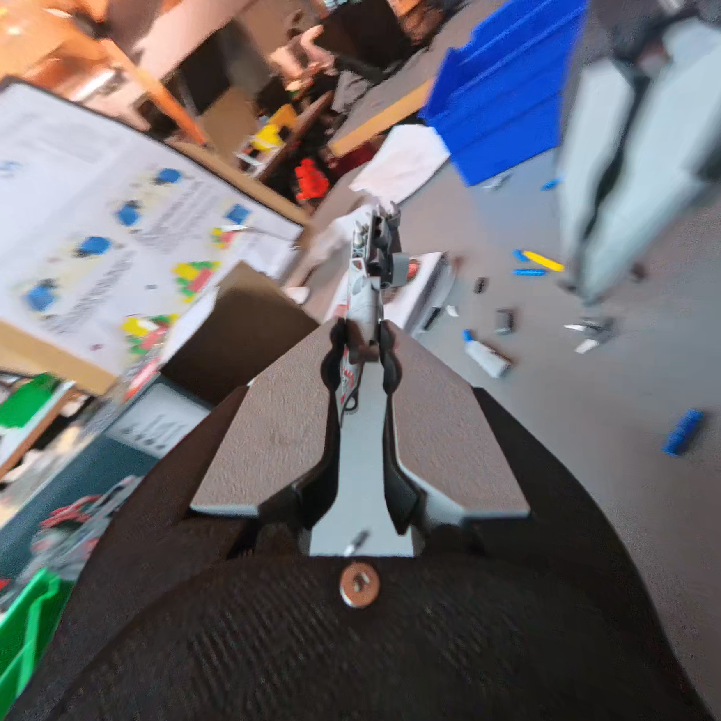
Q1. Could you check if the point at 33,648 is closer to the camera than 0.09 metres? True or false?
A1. False.

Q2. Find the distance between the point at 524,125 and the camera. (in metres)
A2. 0.329 metres.

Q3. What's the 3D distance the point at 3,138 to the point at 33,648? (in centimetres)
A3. 55.0 centimetres.

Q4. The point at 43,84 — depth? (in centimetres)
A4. 472.8 centimetres.

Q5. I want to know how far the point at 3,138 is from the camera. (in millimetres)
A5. 409 millimetres.

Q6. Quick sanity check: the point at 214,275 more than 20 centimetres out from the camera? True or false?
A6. True.

